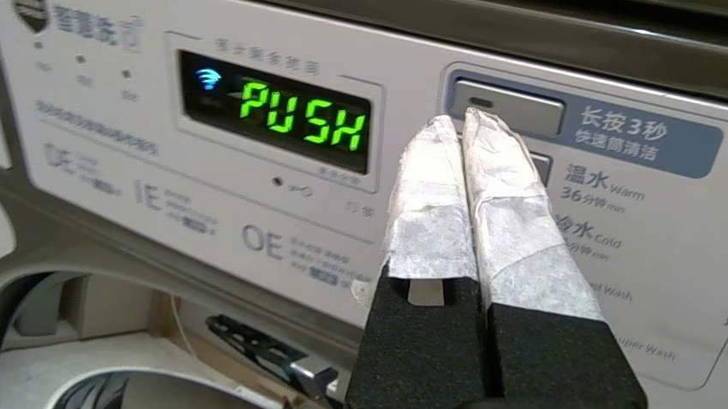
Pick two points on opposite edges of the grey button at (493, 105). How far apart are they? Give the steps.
Physical size ≈ 3.0 cm
Opposite edges: (452, 96), (560, 121)
Size in pixels = √((560 - 452)² + (121 - 96)²) = 111 px
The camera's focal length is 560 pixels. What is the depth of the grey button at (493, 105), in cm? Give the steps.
Depth = focal length × physical size / size in pixels = 560 × 3.0 / 111 = 15.1 cm
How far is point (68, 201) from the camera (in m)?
0.24
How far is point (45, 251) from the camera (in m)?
0.26
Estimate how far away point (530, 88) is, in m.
0.14
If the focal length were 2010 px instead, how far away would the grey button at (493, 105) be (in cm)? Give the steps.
Depth = focal length × physical size / size in pixels = 2010 × 3.0 / 111 = 54.3 cm
